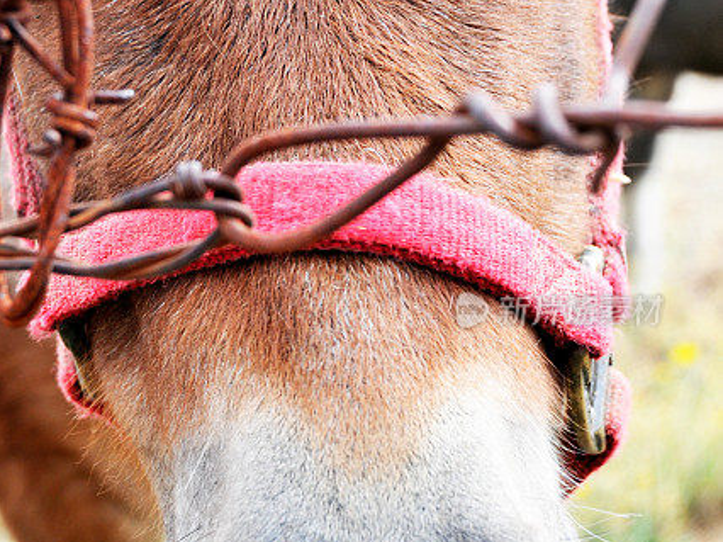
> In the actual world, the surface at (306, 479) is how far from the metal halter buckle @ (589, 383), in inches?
4.7
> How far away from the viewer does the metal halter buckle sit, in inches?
22.1
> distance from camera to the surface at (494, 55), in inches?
21.1
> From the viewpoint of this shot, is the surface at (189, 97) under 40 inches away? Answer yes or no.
yes
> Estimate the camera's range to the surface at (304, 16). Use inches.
20.4
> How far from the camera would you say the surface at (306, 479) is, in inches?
18.7
